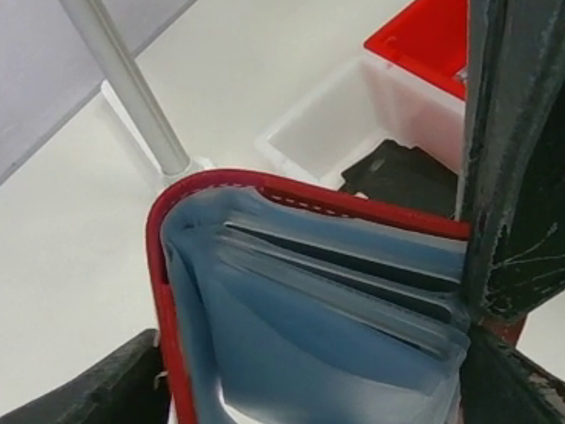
Query: Which one is deeper in the image, the spot at (456, 159) or the spot at (28, 112)?
Result: The spot at (28, 112) is the more distant one.
Query: Let me know whether the spot at (384, 80) is farther from the camera than 100 cm. Write 1 for yes and 0 for no.
Result: 0
Query: what depth is the spot at (304, 109) at
Result: Roughly 51.2 cm from the viewpoint.
Query: I'm wondering how far the spot at (456, 159) is from the spot at (28, 112).
Result: Around 45.4 cm.
